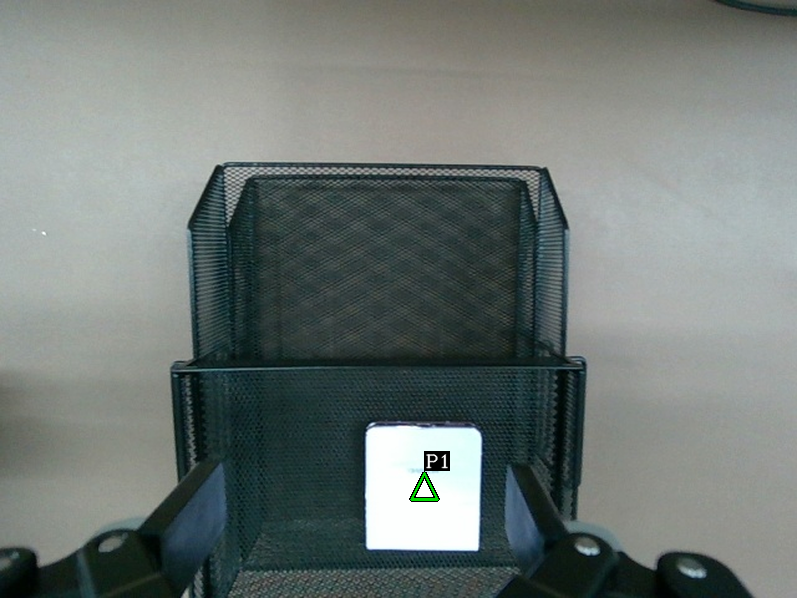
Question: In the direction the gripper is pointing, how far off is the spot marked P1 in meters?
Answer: 0.136

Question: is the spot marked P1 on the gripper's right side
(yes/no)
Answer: yes

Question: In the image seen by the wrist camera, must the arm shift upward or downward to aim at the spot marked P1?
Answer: down

